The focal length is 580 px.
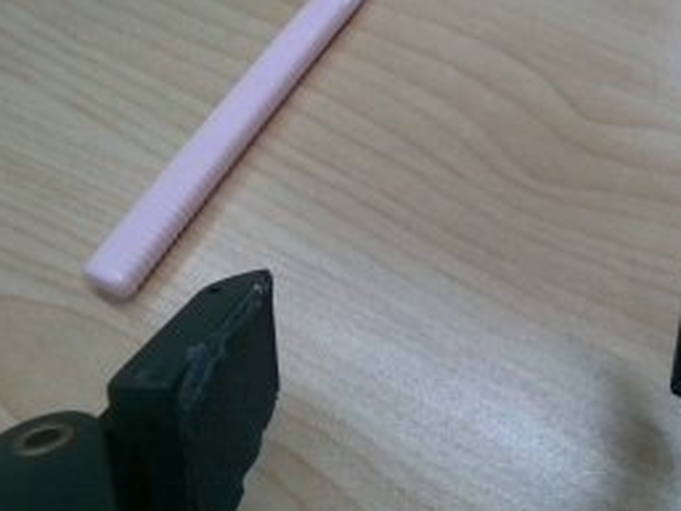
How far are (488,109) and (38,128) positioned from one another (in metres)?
0.12

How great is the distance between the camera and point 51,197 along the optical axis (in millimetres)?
154

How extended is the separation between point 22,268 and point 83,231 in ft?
0.05

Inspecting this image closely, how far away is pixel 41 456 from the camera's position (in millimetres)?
63

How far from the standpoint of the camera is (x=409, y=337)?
0.12 meters

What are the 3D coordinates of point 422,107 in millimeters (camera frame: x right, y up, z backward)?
(23, 40, -155)

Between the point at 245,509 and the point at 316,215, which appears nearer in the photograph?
the point at 245,509

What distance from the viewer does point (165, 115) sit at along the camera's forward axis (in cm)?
16.5

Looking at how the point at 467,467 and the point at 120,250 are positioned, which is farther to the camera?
the point at 120,250

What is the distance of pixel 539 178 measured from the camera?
0.453 ft

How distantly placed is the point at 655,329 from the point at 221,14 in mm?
153

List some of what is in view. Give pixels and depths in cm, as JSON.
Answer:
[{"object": "toothbrush handle", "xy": [250, 101], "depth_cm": 15.6}]

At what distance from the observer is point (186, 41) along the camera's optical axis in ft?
0.59

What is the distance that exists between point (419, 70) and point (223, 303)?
0.10 metres

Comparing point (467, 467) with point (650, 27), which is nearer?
point (467, 467)

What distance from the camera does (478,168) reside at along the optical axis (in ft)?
0.47

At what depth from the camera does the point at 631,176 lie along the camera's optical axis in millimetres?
135

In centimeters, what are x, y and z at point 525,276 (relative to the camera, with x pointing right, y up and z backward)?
(4.2, -0.5, -12.5)
